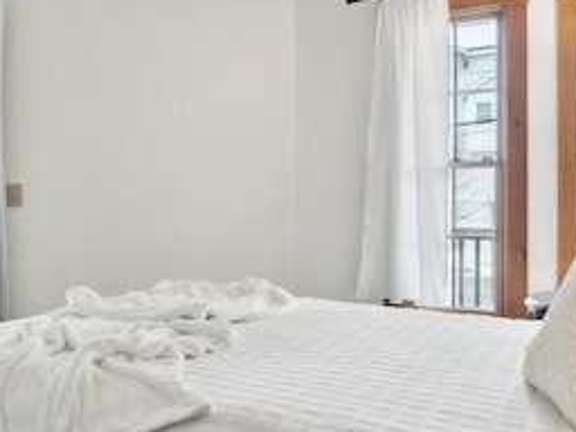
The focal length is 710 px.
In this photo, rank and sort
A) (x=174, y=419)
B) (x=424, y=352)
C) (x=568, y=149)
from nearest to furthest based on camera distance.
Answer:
(x=174, y=419), (x=424, y=352), (x=568, y=149)

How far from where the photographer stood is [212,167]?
3.95 m

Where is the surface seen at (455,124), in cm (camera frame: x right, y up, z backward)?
(81, 46, -374)

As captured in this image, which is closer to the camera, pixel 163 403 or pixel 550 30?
pixel 163 403

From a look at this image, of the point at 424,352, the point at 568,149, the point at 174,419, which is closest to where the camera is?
the point at 174,419

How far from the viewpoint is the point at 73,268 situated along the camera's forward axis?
3.72m

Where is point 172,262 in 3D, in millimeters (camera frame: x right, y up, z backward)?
(-649, -253, -3876)

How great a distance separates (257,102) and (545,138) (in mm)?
1454

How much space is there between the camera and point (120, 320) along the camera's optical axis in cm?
202

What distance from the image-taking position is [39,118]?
366 cm

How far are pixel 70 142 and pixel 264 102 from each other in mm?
1101

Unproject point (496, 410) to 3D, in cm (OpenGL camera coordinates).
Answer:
(38, -37, -144)

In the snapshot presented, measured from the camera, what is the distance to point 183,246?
3892mm

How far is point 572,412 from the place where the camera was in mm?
1324

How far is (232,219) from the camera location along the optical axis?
3.98 meters

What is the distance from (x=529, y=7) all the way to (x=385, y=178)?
40.8 inches

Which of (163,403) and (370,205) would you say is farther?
(370,205)

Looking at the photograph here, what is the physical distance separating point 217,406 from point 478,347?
0.87m

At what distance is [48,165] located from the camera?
3682 mm

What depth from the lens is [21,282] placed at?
3.63 metres

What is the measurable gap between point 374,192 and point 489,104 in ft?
2.28

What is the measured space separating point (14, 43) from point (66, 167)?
0.72 metres

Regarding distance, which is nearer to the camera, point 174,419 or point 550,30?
point 174,419
